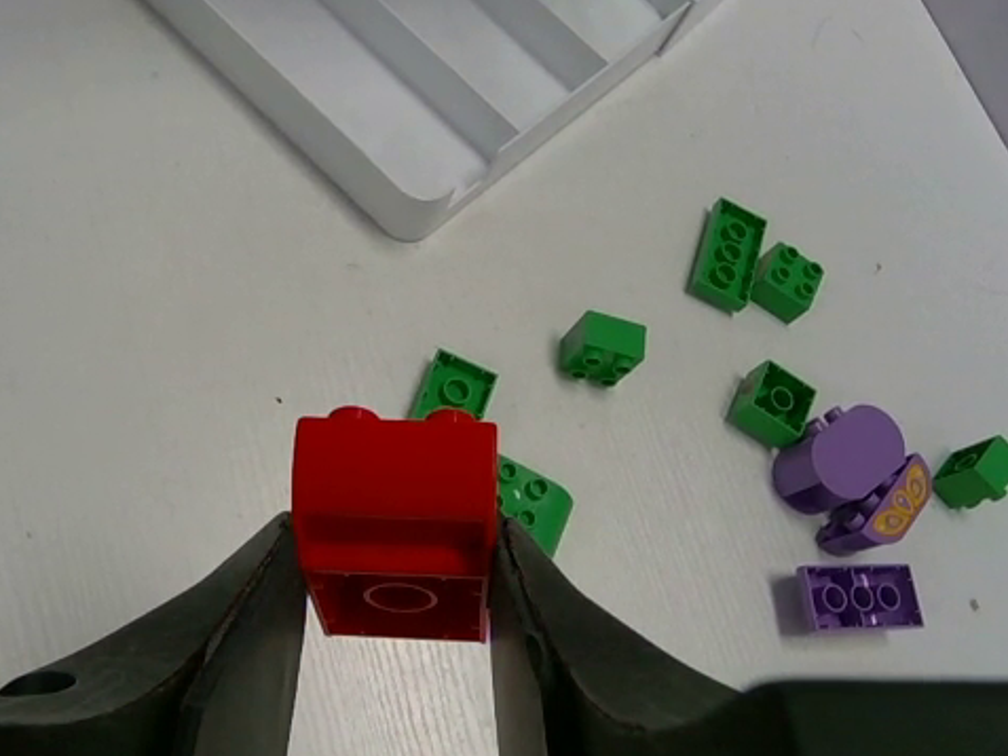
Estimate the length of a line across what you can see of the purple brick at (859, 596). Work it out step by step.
Physical size: about 3.1 cm
Opposite edges: (859, 567), (860, 629)
Size in the image = sqrt((860 - 859)^2 + (629 - 567)^2) = 62 px
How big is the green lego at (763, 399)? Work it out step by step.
Physical size: about 3.8 cm
Opposite edges: (740, 385), (804, 425)
Size in the image = sqrt((804 - 740)^2 + (425 - 385)^2) = 75 px
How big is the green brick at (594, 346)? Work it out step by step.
Physical size: about 4.0 cm
Opposite edges: (564, 338), (641, 360)
Size in the image = sqrt((641 - 564)^2 + (360 - 338)^2) = 80 px
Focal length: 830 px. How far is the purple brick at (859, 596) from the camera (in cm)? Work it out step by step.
Depth = focal length * physical size / size in the image = 830 * 3.1 / 62 = 41.5 cm
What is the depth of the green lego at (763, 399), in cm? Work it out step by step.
Depth = focal length * physical size / size in the image = 830 * 3.8 / 75 = 42.1 cm
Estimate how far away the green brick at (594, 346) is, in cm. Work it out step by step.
Depth = focal length * physical size / size in the image = 830 * 4.0 / 80 = 41.5 cm
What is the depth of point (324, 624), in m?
0.16
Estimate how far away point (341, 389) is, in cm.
38.8
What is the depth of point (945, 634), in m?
0.43
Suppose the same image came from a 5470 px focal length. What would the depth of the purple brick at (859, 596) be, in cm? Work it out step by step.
Depth = focal length * physical size / size in the image = 5470 * 3.1 / 62 = 273.5 cm
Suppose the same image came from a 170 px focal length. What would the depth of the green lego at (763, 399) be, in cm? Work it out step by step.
Depth = focal length * physical size / size in the image = 170 * 3.8 / 75 = 8.6 cm
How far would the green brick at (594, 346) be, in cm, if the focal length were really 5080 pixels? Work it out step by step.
Depth = focal length * physical size / size in the image = 5080 * 4.0 / 80 = 254.0 cm
